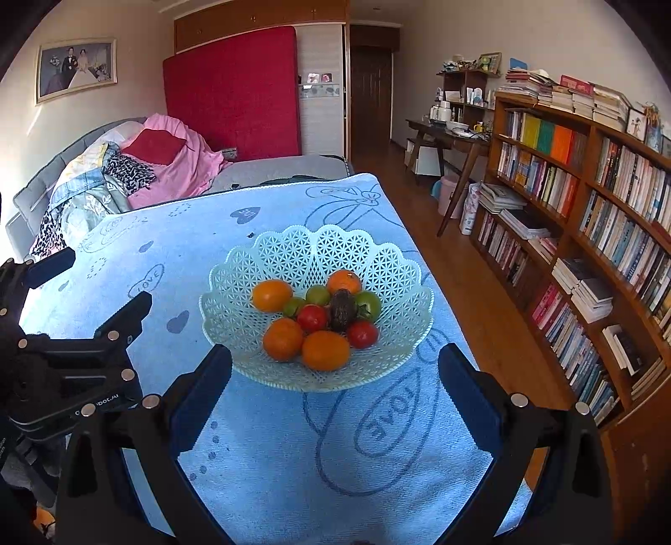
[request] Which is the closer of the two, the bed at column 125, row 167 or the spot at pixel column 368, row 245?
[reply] the spot at pixel column 368, row 245
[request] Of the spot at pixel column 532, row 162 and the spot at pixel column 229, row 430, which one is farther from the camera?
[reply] the spot at pixel column 532, row 162
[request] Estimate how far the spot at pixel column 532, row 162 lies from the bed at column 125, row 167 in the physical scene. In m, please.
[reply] 2.344 m
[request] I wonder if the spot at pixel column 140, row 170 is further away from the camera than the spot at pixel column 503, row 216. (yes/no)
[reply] no
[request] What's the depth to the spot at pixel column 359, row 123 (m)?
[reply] 4.664 m
